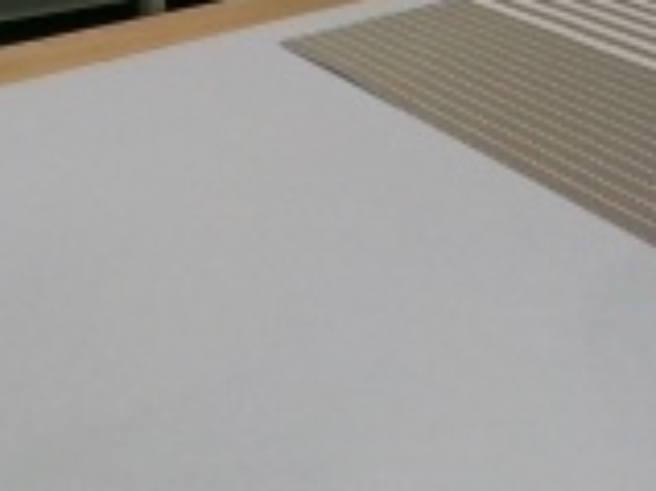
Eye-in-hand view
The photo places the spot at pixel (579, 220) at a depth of 38.3 cm.
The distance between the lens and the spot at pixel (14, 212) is 34.9 cm.
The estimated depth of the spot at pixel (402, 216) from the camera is 37.3 cm.
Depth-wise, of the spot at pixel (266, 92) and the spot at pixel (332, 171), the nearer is the spot at pixel (332, 171).
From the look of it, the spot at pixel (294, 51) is 51.0 cm from the camera.
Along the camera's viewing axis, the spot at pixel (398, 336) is 30.9 cm out.
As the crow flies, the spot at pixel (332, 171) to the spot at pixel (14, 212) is 13.9 cm.
